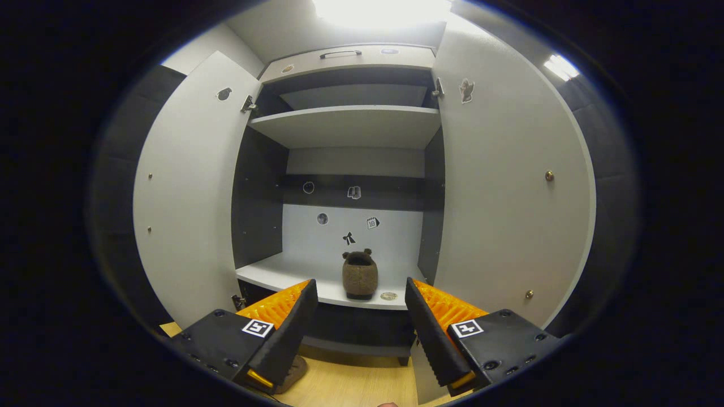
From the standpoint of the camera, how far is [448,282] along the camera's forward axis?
0.245m

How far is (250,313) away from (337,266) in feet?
1.556

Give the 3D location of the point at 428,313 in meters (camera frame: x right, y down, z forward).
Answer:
(0.039, 0.072, 0.086)

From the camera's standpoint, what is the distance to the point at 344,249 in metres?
0.595

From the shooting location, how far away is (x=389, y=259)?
57.5cm

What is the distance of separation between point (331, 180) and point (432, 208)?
0.349 meters

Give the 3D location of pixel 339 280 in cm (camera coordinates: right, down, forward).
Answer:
(-6.0, 20.9, 42.3)

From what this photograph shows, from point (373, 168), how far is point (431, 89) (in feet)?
1.131

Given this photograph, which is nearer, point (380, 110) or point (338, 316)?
point (380, 110)

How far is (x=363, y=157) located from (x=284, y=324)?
0.587 m

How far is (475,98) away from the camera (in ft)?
0.508

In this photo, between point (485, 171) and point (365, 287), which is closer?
point (485, 171)

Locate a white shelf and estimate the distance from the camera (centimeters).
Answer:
(283, 277), 39.0 centimeters

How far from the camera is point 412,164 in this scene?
1.874 feet

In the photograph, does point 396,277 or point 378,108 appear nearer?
point 378,108

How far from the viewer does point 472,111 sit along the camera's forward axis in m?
0.176

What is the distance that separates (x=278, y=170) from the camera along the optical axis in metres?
0.558

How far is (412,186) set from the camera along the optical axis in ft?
1.876
